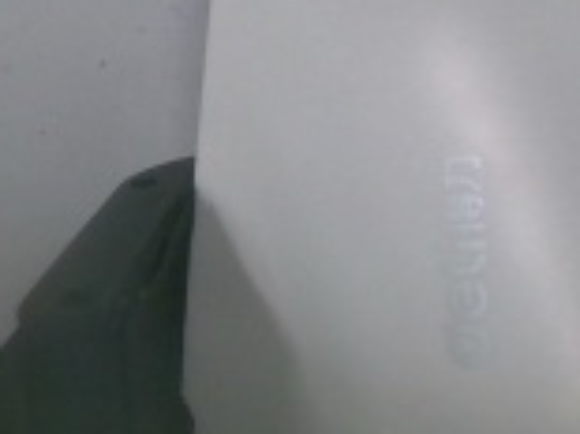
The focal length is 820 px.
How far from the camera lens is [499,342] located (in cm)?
7.8

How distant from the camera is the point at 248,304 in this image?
3.32 inches

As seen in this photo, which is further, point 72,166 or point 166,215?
point 72,166

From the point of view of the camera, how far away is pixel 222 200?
8.8 centimetres

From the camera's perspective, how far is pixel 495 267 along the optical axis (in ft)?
0.261

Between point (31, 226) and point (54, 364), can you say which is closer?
point (54, 364)

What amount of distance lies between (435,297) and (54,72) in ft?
0.262

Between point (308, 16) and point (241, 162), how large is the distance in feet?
0.058

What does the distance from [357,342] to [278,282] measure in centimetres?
1.0

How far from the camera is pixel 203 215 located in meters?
0.088

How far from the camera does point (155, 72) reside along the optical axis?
5.16 inches

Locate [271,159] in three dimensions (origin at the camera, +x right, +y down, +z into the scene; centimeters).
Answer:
(-0.2, -0.6, 8.7)

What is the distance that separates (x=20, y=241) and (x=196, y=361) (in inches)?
2.05

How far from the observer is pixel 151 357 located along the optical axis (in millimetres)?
76

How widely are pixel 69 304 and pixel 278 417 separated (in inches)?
0.91

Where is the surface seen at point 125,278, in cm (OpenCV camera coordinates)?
(-1.4, 0.5, 7.4)

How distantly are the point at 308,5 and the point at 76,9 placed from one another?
60 millimetres

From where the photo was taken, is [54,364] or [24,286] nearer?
[54,364]

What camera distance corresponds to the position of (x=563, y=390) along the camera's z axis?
0.249 ft

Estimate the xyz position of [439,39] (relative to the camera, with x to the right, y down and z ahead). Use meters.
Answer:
(0.016, -0.019, 0.086)

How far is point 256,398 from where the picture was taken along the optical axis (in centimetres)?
8.2
